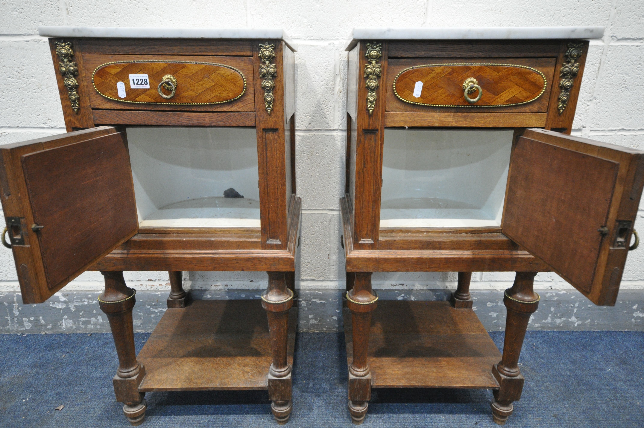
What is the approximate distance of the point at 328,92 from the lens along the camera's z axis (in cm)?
148

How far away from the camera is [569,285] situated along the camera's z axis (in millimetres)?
1765

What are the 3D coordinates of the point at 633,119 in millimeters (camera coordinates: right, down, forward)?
(1173, -356, 1535)

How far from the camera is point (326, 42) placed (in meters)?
1.43

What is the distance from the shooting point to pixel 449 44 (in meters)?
0.93

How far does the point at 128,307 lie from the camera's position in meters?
1.16

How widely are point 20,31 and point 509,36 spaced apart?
1577mm

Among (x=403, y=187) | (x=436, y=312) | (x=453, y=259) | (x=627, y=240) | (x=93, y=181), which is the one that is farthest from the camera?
(x=436, y=312)

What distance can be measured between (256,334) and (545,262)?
994 mm

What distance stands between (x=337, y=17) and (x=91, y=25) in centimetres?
86

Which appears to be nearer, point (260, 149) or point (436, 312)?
point (260, 149)

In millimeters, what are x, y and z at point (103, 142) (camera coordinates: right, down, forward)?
(-497, -162, 928)

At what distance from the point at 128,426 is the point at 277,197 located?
0.91 m

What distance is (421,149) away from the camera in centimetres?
136

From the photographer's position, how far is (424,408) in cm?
135

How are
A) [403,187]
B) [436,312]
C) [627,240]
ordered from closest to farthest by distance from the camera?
[627,240]
[403,187]
[436,312]

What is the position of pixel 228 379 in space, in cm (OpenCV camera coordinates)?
(-29, 52, 127)

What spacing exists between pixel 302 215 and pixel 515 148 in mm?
852

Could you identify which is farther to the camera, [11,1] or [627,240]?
[11,1]

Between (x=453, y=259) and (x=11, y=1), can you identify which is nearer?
(x=453, y=259)

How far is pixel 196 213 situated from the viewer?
124cm

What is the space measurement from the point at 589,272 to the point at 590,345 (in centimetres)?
121

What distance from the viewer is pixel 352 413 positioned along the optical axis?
1.28 meters
